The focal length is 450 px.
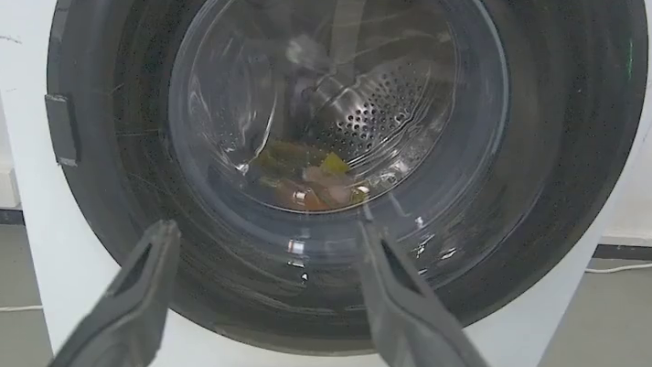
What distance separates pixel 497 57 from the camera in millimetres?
415

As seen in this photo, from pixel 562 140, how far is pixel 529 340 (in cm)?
27.6

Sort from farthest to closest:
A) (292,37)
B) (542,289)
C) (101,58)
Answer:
(542,289) → (292,37) → (101,58)

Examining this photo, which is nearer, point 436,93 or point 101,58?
point 101,58

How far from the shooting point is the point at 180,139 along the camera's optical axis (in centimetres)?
42.6

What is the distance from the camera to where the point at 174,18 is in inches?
14.47

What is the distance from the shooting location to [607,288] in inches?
42.91

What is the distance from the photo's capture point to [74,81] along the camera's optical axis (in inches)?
13.81

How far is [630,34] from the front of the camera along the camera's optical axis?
363mm

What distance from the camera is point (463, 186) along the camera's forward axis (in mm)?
461

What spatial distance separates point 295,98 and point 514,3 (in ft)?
0.653

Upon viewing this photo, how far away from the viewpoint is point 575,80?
1.283 ft

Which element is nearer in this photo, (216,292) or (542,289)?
(216,292)

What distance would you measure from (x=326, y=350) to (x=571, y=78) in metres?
0.341

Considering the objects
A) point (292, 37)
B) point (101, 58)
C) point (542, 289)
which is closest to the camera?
point (101, 58)

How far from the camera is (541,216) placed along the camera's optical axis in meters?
0.432

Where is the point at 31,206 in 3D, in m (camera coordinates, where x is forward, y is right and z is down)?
(0.420, -0.298, 0.023)

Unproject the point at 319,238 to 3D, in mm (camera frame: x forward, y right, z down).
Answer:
(501, -8, 62)

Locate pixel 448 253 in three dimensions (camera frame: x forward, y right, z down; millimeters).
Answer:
(453, 118, 70)

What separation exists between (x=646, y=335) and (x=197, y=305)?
0.953 metres

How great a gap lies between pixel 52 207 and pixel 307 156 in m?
0.265

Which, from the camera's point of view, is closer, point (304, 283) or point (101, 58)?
point (101, 58)

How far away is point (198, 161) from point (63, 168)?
12.5cm
